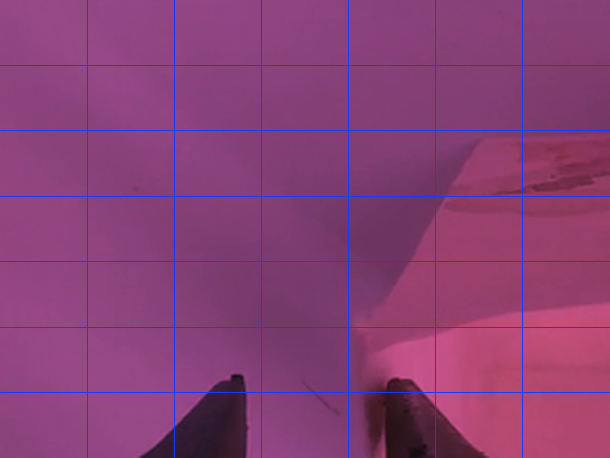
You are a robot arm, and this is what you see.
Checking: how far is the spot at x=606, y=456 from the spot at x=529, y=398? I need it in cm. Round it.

~5 cm

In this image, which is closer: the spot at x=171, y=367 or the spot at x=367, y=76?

the spot at x=367, y=76

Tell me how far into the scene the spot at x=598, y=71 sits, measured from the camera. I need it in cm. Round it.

~36 cm

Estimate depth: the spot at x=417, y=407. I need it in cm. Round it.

~12 cm

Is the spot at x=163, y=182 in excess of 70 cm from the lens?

no

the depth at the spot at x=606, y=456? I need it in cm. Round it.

~37 cm

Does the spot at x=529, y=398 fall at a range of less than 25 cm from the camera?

no

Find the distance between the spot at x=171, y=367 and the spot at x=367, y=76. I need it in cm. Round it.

~19 cm

